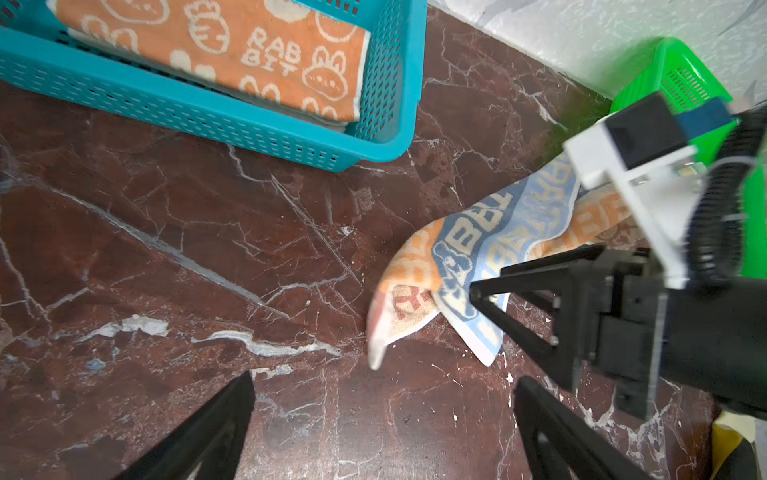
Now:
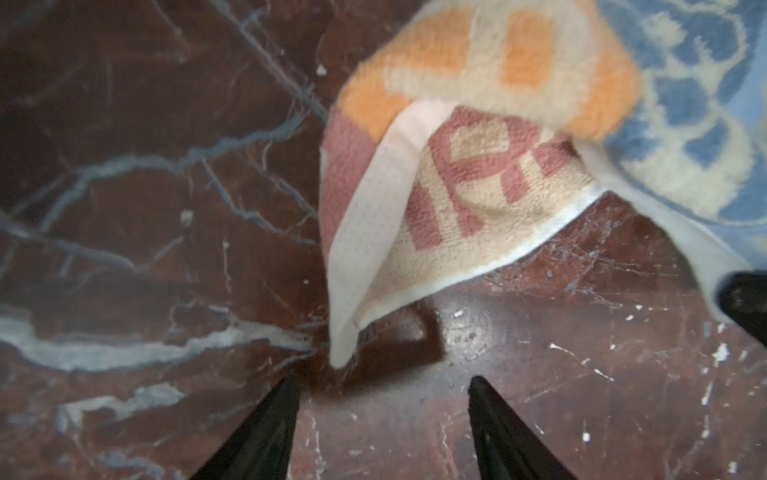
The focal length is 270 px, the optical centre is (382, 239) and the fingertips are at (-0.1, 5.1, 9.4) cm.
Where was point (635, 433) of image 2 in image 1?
[479, 419]
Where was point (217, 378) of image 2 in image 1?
[305, 364]
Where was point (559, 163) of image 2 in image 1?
[428, 297]
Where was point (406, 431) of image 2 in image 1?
[374, 401]
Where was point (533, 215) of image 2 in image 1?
[422, 314]
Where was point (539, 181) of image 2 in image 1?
[423, 302]
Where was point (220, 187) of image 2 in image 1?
[320, 293]
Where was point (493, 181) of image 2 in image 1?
[407, 302]
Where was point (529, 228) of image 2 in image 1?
[421, 318]
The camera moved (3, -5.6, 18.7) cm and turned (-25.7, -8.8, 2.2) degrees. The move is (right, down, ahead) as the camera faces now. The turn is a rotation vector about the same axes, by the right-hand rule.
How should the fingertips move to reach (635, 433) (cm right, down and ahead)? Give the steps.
Same point in image 1: (479, 419)
Lens distortion: small
Corrected for the turn = (479, 419) rotated by (25.7, 8.8, -2.2) degrees = (513, 279)
Parallax in y = 279 - 433 = -154 px
Pixels from centre = 279 - 239 = 40 px
Depth = (focal length * move down - pixels from centre * move ahead) / parallax = (270 * (-5.6) - 40 * 18.7) / (-154) = (-1512 - 748) / (-154) = -2260 / (-154) = 14.7 cm
Right of the camera ≈ 13.8 cm
Down from the camera ≈ 9.9 cm
From the fingertips = (right, down, depth) - fingertips = (13.8, 9.9, 14.7) - (-0.1, 5.1, 9.4) = (13.9, 4.8, 5.3) cm
Would closing now pinch that exact spot? no
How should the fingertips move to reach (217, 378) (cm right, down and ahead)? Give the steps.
Same point in image 1: (305, 364)
Lens distortion: small, but non-square pixels can throw off triangulation
Estimated depth ≈ 9.3 cm
Right of the camera ≈ -5.7 cm
Down from the camera ≈ 4.5 cm
From the fingertips = (right, down, depth) - fingertips = (-5.7, 4.5, 9.3) - (-0.1, 5.1, 9.4) = (-5.6, -0.6, -0.1) cm
Would closing now pinch that exact spot? no
